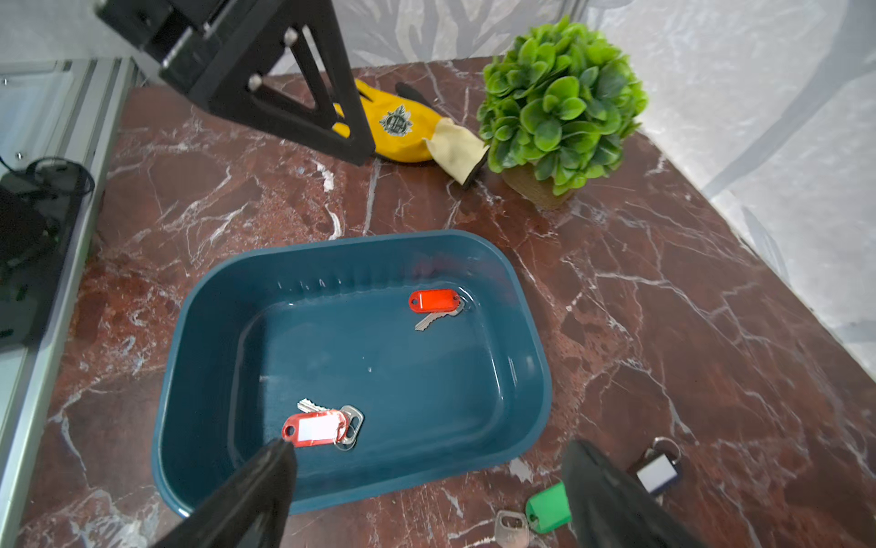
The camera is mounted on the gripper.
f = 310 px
how much the gripper must go left-right, up-down and front-back for touching the green tag @ (x=549, y=514)?
right by 8.7 cm, down by 15.7 cm and forward by 6.6 cm
Say whether the arm needs to shift left or right to align with the orange-red tag @ (x=308, y=429).
left
Can you tell how far the red-orange tag @ (x=430, y=301) is from the camera?
roughly 29.3 cm
How far off is the orange-red tag @ (x=308, y=429) from whoever took this picture?
roughly 23.4 cm
